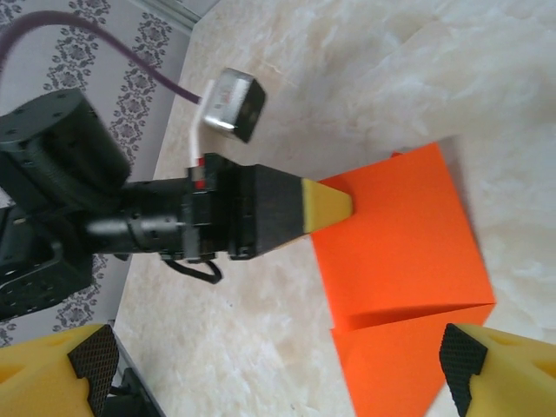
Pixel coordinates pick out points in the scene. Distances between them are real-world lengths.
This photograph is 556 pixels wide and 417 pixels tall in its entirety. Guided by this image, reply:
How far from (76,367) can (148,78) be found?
2.726ft

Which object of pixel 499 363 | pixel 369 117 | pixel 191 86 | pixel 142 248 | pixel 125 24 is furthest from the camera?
pixel 125 24

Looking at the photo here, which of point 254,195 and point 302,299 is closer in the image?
point 254,195

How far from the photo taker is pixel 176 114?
726 mm

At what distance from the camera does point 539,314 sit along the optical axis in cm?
16.9

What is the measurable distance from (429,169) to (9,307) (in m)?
0.30

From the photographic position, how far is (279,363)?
0.31 meters

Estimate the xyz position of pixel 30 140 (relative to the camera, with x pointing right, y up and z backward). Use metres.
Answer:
(-0.134, 0.039, -0.183)

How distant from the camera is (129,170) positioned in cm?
23.7

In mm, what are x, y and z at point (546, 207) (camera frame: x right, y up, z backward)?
(141, 3, -177)

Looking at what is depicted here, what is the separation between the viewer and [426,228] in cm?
21.5

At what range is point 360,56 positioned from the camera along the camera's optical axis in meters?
0.32

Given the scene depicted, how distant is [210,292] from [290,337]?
0.16 m

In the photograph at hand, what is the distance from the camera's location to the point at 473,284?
0.19 metres

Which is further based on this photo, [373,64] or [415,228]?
[373,64]

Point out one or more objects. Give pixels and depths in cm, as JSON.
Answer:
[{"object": "paper", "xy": [400, 234], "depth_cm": 22.2}]

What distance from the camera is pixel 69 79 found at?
0.70m

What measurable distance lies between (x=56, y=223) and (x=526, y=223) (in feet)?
0.94
